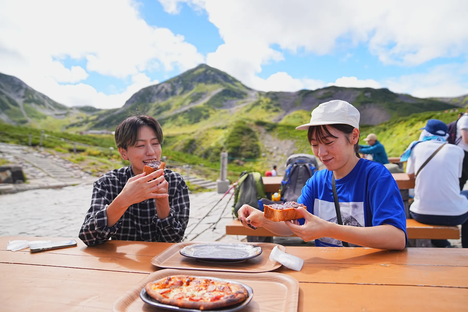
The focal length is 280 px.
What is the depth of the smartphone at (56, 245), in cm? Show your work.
Edges: (29, 248), (76, 243)
Actual size parallel to the image plane ≈ 32.8 cm
Size in pixels = √((76 − 29)² + (248 − 243)²) = 47 px
Depth = focal length × actual size / size in pixels = 280 × 32.8 / 47 = 195.4 cm
